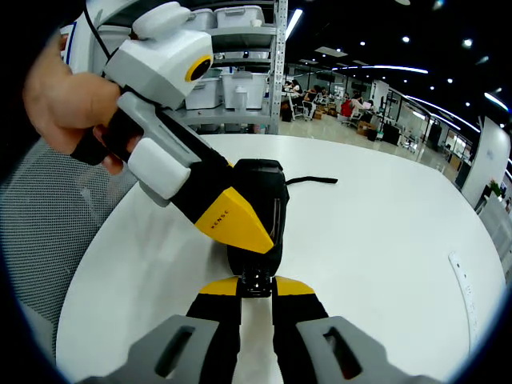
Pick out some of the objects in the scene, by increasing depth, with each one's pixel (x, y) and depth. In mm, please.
1. clear plastic bottle: [241, 93]; 863 mm
2. gray metal shelf: [218, 115]; 873 mm
3. clear plastic storage bin: [254, 84]; 882 mm
4. clear plastic storage bin: [207, 94]; 980 mm
5. gray metal shelf: [226, 62]; 1511 mm
6. cardboard box: [362, 126]; 3451 mm

